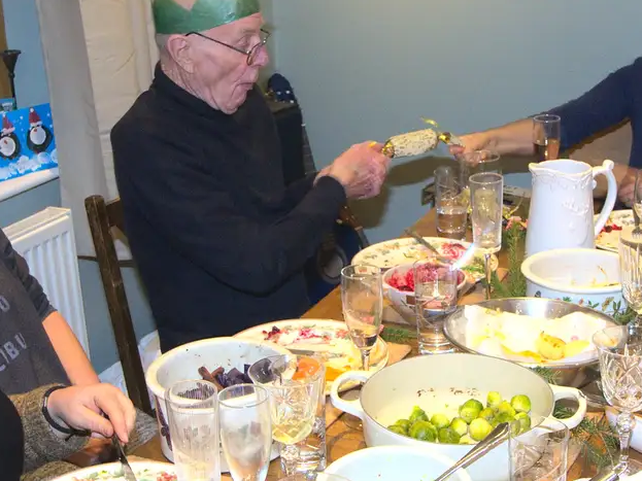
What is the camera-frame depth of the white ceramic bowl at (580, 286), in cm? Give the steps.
Edge pixels: (520, 268), (620, 285)
Real size across the view ≈ 22.3 cm
Size in the image = √((620 − 520)² + (285 − 268)²) = 101 px
Focal length ≈ 1010 px
Distance from the camera = focal length × real size / size in the image = 1010 × 22.3 / 101 = 223.0 cm
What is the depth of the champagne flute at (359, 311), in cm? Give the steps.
Edge pixels: (360, 266), (364, 370)
Real size across the view ≈ 18.4 cm
Size in the image = √((364 − 360)² + (370 − 266)²) = 104 px
Distance from the camera = focal length × real size / size in the image = 1010 × 18.4 / 104 = 178.7 cm
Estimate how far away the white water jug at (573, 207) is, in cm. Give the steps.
Edge pixels: (568, 158), (568, 248)
Real size across the view ≈ 20.4 cm
Size in the image = 248 − 158 = 90 px
Distance from the camera = focal length × real size / size in the image = 1010 × 20.4 / 90 = 228.9 cm
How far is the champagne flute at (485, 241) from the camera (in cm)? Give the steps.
Edge pixels: (485, 171), (488, 296)
Real size across the view ≈ 28.7 cm
Size in the image = √((488 − 485)² + (296 − 171)²) = 125 px
Distance from the camera = focal length × real size / size in the image = 1010 × 28.7 / 125 = 231.9 cm
